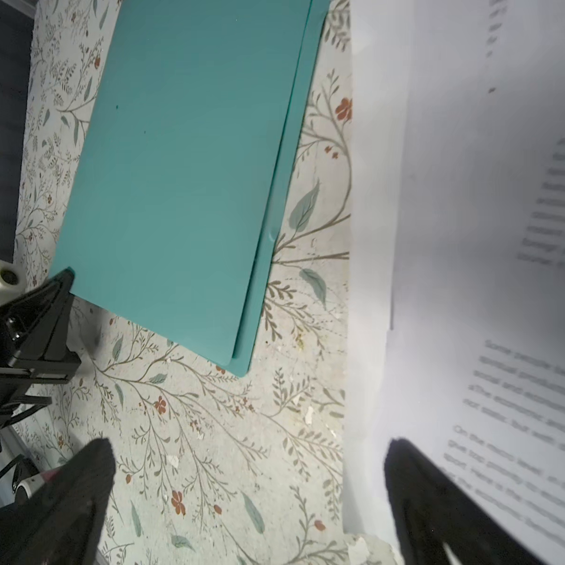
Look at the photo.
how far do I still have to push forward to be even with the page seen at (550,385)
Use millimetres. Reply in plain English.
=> Along the gripper's pointing direction, the page seen at (550,385) lies ahead of the fingertips by 31 mm.
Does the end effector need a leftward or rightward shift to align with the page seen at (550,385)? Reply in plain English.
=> From the hand's current position, the page seen at (550,385) is to the right.
